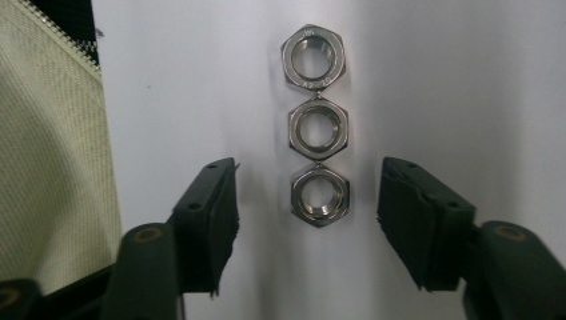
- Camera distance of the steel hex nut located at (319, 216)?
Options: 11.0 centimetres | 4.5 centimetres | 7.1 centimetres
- 11.0 centimetres
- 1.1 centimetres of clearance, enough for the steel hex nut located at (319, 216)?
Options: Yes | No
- No
